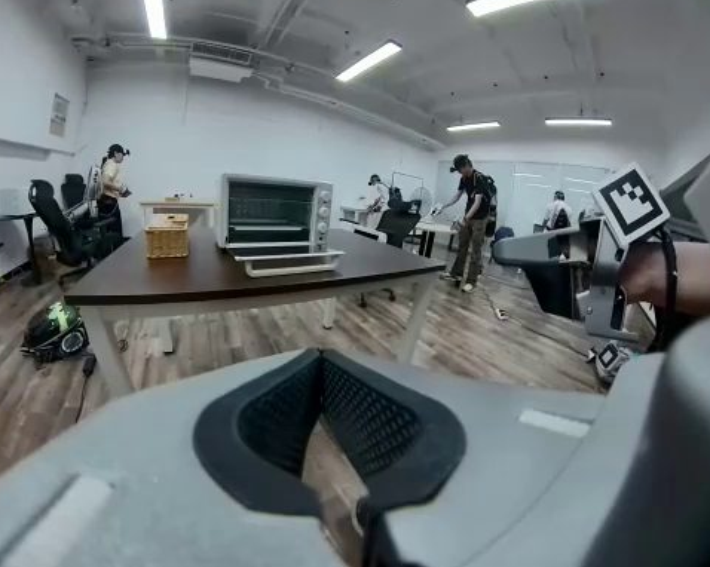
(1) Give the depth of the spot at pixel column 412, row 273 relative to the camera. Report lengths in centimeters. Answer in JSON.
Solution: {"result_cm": 81.6}
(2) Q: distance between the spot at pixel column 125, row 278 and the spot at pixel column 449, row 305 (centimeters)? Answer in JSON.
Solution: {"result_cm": 257.7}
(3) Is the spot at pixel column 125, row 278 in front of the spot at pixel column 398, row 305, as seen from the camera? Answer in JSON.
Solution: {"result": true}
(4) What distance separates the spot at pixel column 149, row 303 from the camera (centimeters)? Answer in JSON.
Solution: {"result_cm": 35.8}
